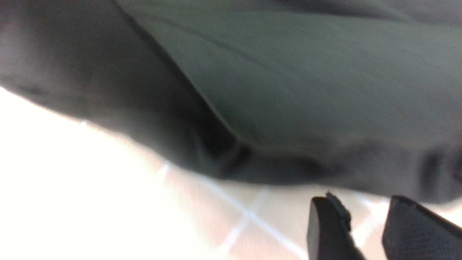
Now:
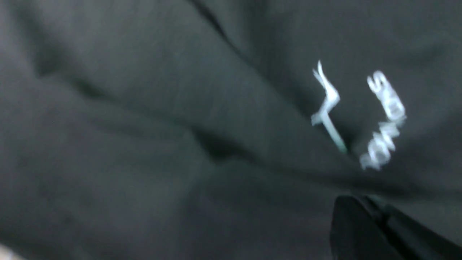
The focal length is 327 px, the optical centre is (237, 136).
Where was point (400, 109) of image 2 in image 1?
out of view
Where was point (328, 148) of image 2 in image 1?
out of view
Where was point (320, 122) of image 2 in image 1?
out of view
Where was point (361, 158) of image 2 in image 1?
out of view
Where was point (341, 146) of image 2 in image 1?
out of view
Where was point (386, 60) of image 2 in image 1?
out of view
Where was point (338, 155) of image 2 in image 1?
out of view
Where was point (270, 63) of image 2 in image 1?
out of view
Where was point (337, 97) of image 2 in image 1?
out of view
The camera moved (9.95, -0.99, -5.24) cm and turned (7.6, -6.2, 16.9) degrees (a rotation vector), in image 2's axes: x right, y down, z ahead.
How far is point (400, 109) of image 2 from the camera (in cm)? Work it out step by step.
Match in image 1: out of view, so can't triangulate
Estimated depth ~ 17.3 cm
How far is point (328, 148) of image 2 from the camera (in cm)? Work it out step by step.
Match in image 1: out of view, so can't triangulate
Estimated depth ~ 18.3 cm
